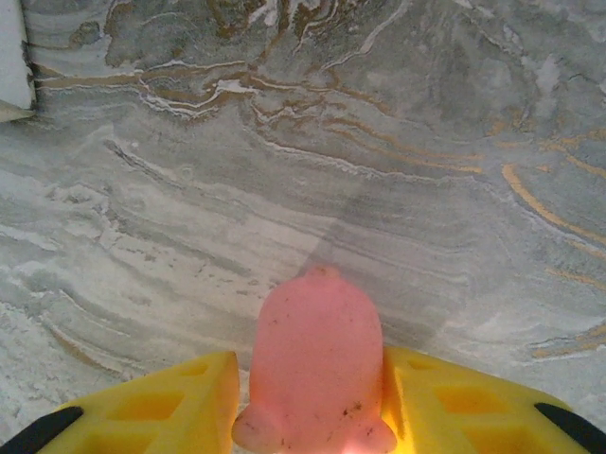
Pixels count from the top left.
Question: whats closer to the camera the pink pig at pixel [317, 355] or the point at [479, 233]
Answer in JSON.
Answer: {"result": "pink pig at pixel [317, 355]"}

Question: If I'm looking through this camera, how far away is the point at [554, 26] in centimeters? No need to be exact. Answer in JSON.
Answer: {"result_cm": 10}

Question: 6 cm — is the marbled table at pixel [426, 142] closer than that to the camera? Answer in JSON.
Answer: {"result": false}

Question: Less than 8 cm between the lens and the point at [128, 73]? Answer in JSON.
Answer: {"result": false}

